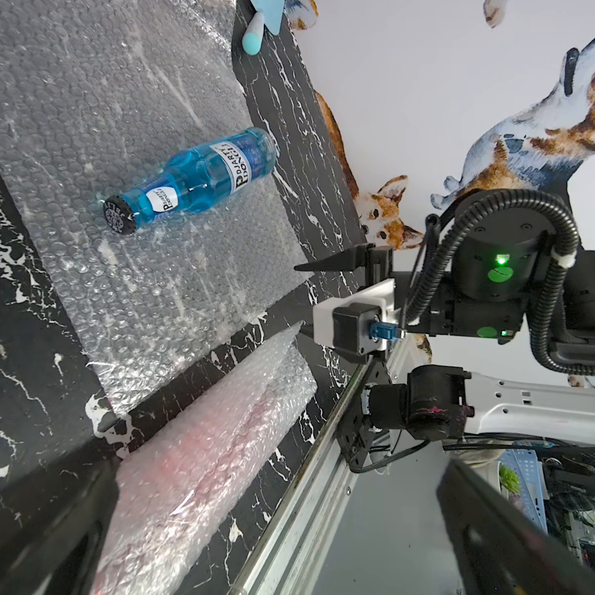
Q: Hit the bubble wrap roll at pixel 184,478 sideways toward the nearest side edge of the frame. Which way is that, left or right?
A. left
B. right
A: A.
Q: If you covered the half of the photo that does show the bubble wrap roll, which half would stay visible, right or left?
A. left
B. right
A: B.
Q: Which of the blue bottle at pixel 214,168 or the bubble wrap roll would a wiper moving downward from the image's top border reach sooner?
A. the bubble wrap roll
B. the blue bottle
A: B.
